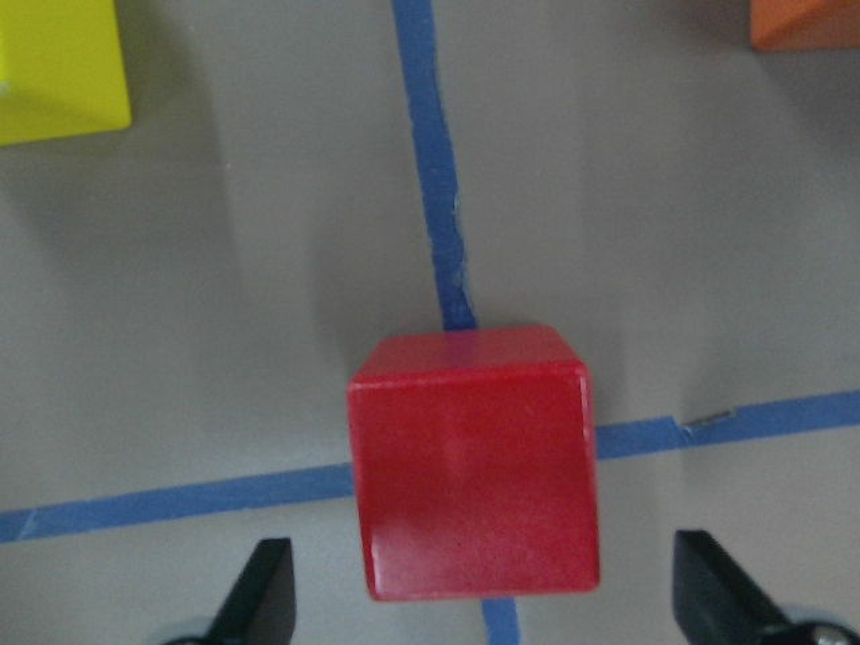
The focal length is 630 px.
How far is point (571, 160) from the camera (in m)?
0.164
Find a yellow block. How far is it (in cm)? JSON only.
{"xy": [61, 54], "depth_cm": 13.4}
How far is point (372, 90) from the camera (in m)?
0.164
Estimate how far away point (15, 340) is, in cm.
18.0
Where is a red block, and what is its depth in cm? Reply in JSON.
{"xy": [473, 429], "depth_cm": 12.6}
